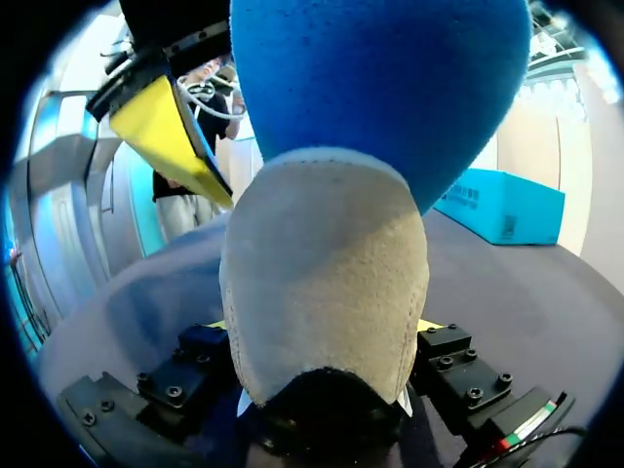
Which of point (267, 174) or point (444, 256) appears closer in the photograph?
point (267, 174)

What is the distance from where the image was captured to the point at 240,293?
60 mm

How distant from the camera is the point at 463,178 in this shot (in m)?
0.397

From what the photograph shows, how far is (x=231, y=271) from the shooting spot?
0.204 ft

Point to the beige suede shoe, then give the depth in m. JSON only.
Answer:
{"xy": [326, 282], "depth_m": 0.056}

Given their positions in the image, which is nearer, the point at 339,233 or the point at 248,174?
the point at 339,233

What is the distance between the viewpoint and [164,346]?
11.1 centimetres

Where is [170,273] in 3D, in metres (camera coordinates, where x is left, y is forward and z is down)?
(0.216, 0.222, 0.046)

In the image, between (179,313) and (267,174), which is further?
(179,313)

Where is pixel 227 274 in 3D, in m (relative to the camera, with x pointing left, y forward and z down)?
(0.033, 0.063, 0.012)

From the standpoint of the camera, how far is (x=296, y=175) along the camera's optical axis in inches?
2.36

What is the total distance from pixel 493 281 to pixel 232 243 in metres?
0.280

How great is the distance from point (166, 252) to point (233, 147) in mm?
1890

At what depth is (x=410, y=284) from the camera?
6.1 centimetres

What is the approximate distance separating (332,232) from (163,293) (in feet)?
0.772

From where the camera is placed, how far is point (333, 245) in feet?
0.185

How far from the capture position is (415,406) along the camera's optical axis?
3.22 inches

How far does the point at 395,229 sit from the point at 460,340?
0.061 m
